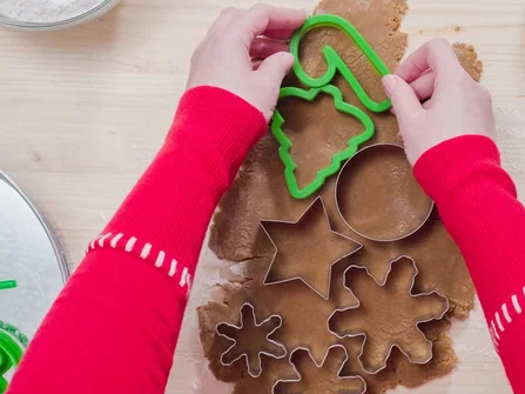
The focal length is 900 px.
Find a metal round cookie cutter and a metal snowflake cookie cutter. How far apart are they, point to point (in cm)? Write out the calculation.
Metal round cookie cutter: pixel (350, 222), depth ~ 73.3 cm
Metal snowflake cookie cutter: pixel (416, 321), depth ~ 71.7 cm
Gap in the image plane ~ 9.4 cm
Depth gap = 73.3 - 71.7 = 1.6 cm
Total distance = sqrt(gap in the image plane**2 + depth gap**2) = sqrt(9.4**2 + 1.6**2) = 9.5 cm
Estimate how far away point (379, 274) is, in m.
0.72
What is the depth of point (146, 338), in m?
0.60
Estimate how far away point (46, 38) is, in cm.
76.6
